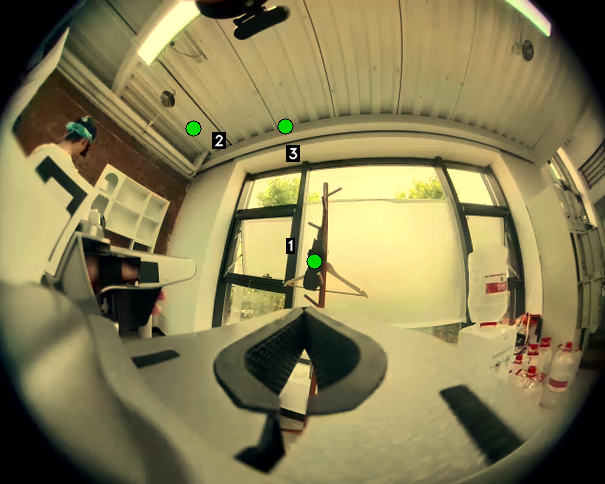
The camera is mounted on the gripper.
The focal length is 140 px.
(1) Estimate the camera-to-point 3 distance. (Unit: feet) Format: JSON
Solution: {"estimate_ft": 4.9}
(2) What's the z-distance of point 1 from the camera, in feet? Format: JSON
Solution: {"estimate_ft": 2.1}
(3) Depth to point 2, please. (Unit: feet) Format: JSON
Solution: {"estimate_ft": 4.7}
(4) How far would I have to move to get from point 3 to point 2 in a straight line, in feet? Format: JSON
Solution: {"estimate_ft": 4.5}
